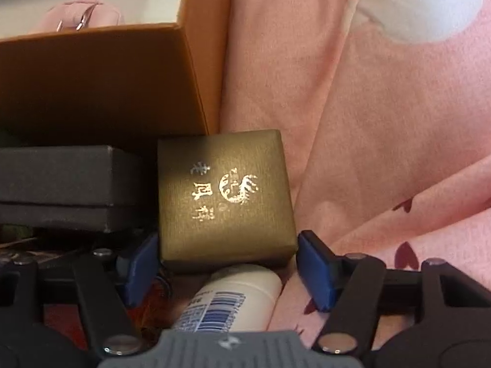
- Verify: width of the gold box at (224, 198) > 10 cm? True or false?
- false
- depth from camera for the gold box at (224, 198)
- 15.4 cm
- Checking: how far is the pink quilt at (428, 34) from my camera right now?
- 14.7 cm
